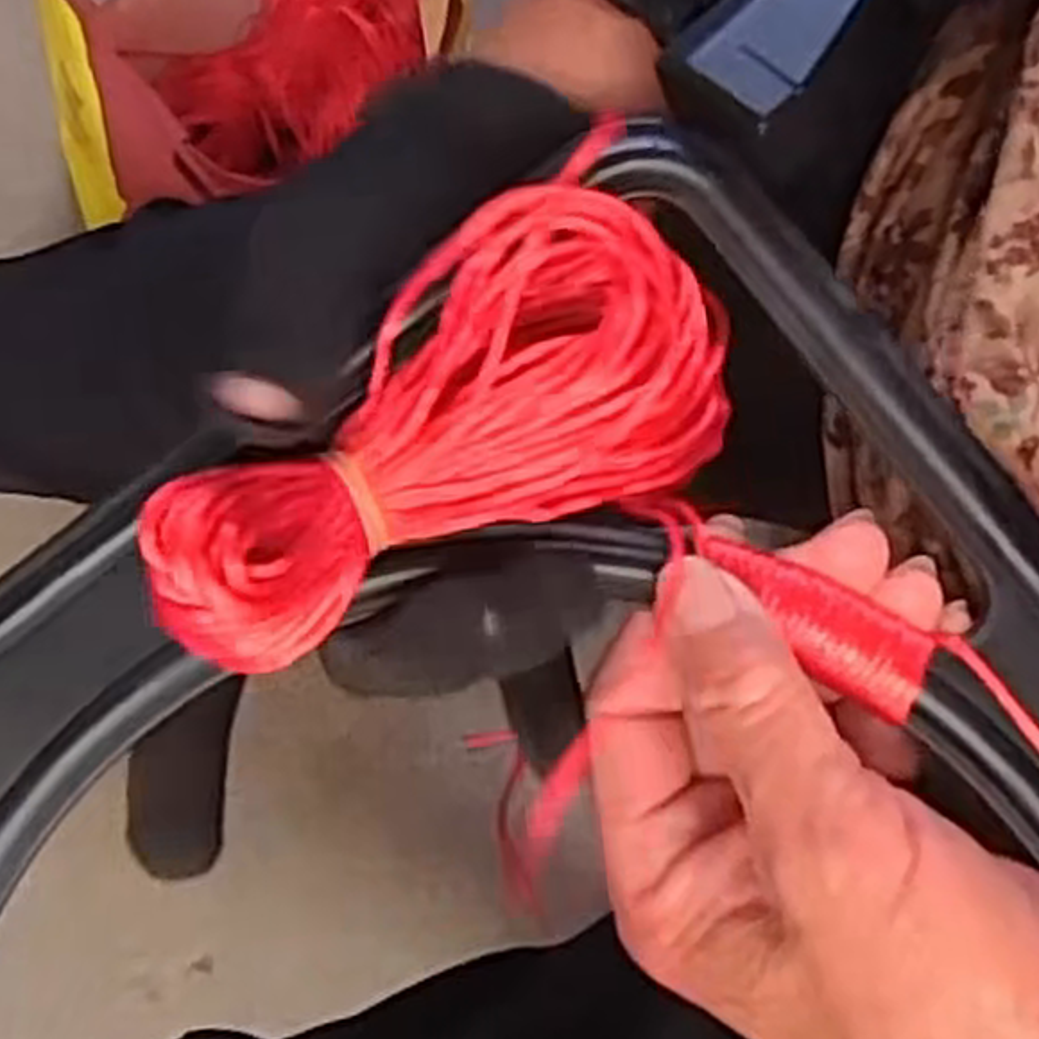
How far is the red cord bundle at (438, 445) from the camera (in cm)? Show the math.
Edge pixels: (140, 549), (702, 288)
Actual span: about 12.0 cm
Span in the image = sqrt((702 - 140)^2 + (549 - 288)^2) = 620 px
Focal length: about 1380 px
Depth = focal length * actual span / span in the image = 1380 * 12.0 / 620 = 26.7 cm
